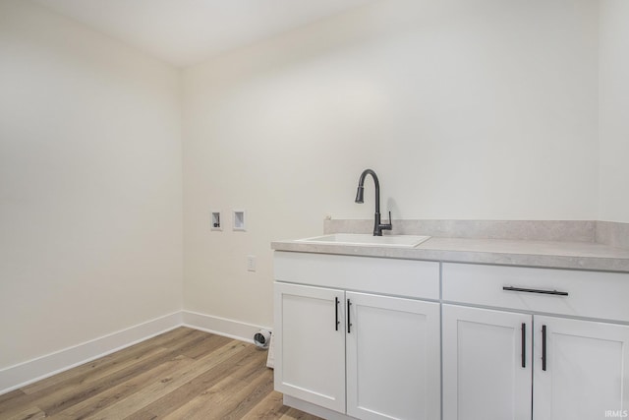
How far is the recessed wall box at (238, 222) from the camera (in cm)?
244.7
